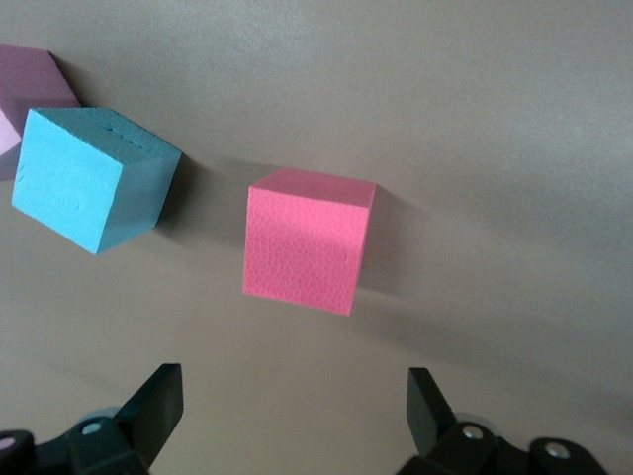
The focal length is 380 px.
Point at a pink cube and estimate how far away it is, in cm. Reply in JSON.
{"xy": [306, 239], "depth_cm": 19.4}
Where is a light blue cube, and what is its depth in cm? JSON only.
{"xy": [90, 177], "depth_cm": 20.5}
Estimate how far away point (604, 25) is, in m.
0.19
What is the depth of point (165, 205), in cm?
26.7
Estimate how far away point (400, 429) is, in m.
0.29
